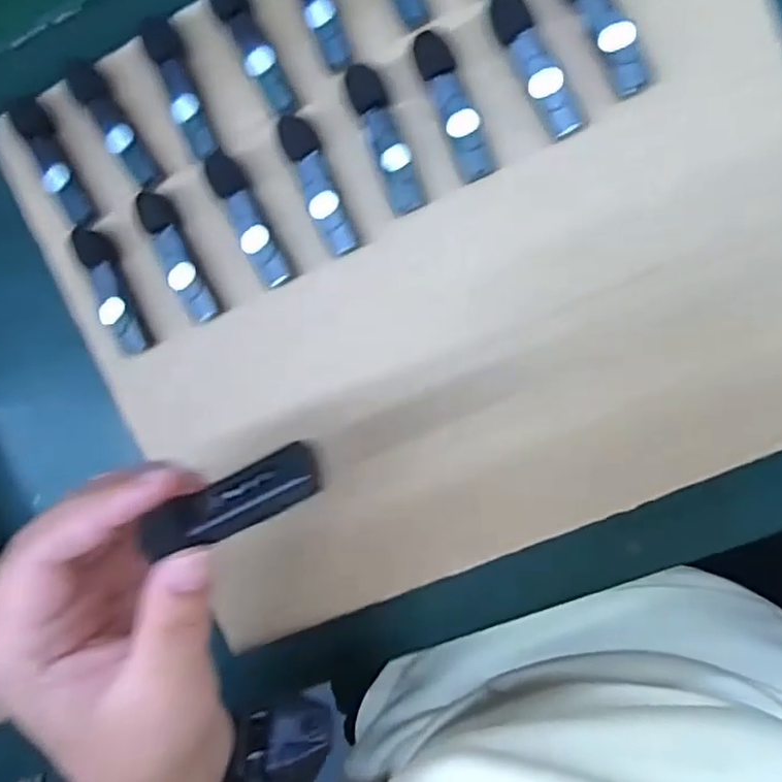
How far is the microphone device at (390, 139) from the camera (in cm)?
29.7
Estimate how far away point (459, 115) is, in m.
0.287
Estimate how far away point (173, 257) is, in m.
0.311
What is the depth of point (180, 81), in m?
0.300
